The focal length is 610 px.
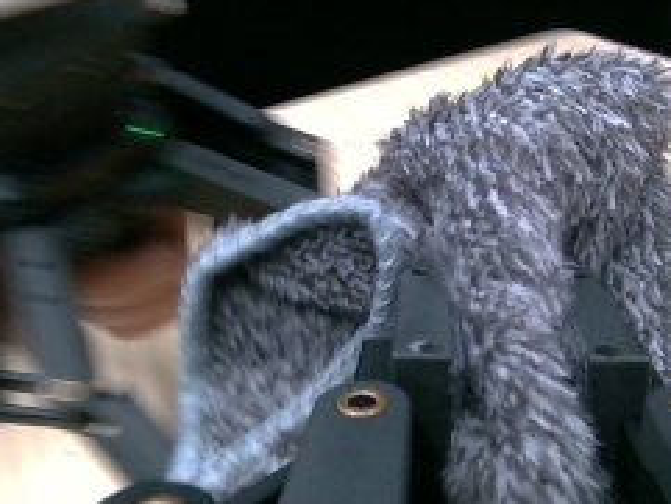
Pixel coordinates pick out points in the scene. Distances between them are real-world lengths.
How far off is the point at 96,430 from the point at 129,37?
10.0 centimetres

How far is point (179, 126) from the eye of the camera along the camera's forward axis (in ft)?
0.636

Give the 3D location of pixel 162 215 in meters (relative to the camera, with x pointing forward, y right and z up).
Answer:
(0.214, -0.056, 0.012)

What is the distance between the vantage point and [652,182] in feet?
0.307

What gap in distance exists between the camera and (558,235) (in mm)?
85

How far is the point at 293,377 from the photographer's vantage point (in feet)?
0.331

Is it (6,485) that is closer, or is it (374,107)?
(6,485)

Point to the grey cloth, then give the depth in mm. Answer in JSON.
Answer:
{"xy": [541, 249], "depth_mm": 81}

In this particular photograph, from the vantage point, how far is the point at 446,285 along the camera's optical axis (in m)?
0.083

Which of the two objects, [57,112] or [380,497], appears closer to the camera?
[380,497]

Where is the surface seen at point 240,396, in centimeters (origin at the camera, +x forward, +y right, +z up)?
(10.0, -1.5, -2.3)

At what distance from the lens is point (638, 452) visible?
2.47 inches

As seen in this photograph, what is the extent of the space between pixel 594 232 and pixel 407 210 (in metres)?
0.030

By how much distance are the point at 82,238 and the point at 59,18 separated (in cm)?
5.9

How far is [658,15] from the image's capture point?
1319 millimetres

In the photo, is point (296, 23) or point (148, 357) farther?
point (296, 23)

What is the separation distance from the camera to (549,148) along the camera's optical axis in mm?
88

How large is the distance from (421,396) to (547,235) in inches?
1.21
